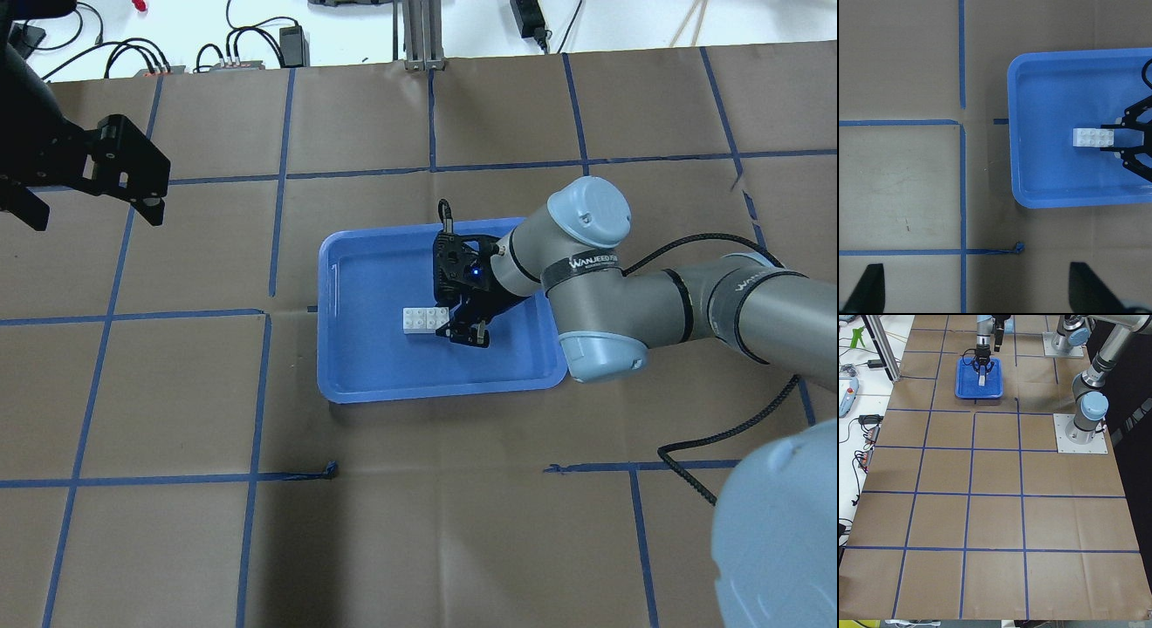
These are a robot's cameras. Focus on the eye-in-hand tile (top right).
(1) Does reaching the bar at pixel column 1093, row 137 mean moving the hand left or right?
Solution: Right.
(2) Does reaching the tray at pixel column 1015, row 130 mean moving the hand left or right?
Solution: Right.
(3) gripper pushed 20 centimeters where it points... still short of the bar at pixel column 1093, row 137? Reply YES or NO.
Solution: YES.
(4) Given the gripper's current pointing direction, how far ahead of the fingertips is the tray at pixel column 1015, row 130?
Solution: Approximately 36.8 centimeters.
